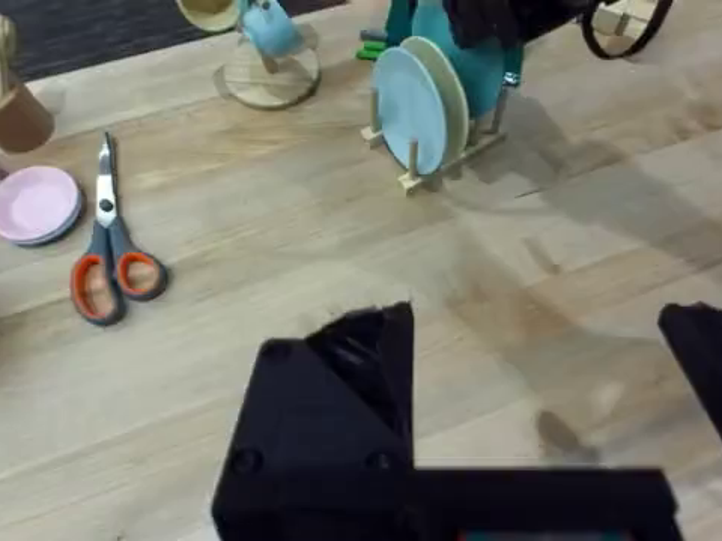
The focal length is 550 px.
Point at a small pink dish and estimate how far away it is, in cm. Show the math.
Location: (33, 203)
Endpoints: (4, 237), (67, 173)
Size in the image = √((67 − 4)² + (237 − 173)²) = 90 px
True size ≈ 7.9 cm
Depth = focal length × true size ÷ size in the image = 550 × 7.9 ÷ 90 = 48.3 cm
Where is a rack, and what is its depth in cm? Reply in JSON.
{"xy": [412, 178], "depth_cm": 52.2}
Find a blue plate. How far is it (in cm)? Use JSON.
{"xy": [417, 104], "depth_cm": 46.8}
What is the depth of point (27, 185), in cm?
51.8
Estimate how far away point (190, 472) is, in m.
0.427
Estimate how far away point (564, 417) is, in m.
0.452
